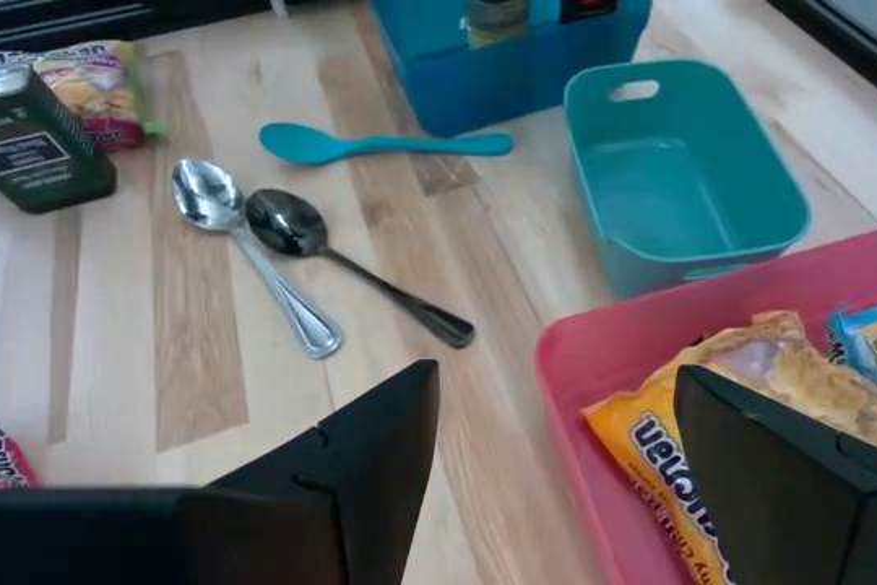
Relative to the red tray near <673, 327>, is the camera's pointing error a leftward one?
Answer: yes
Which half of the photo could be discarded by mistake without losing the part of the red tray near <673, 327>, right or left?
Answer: left
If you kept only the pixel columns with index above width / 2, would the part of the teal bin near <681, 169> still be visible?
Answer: yes
